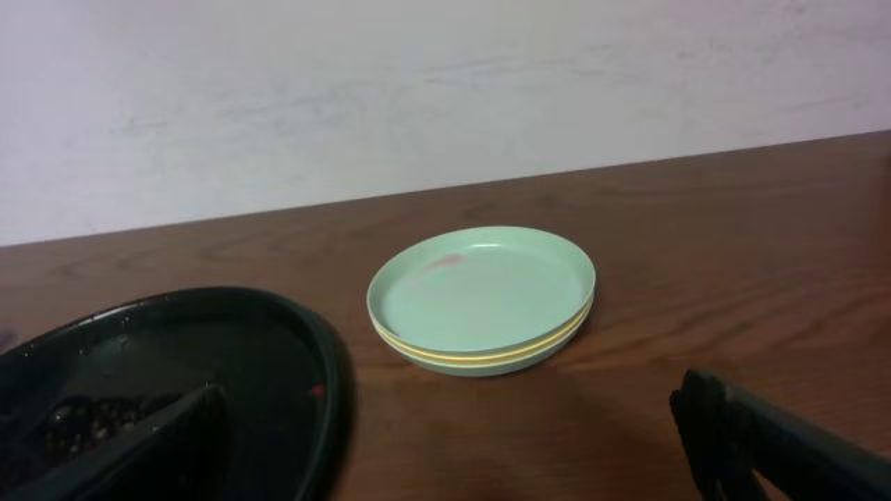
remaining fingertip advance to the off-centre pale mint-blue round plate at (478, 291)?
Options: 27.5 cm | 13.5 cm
27.5 cm
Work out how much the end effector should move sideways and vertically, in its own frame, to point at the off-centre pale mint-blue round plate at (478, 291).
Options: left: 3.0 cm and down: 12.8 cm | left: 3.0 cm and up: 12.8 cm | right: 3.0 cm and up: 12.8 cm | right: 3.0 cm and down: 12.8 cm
right: 3.0 cm and down: 12.8 cm
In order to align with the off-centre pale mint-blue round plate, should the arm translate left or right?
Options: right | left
right
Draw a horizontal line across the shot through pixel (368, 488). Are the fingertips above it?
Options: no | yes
yes
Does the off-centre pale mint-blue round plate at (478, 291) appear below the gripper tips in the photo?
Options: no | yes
no
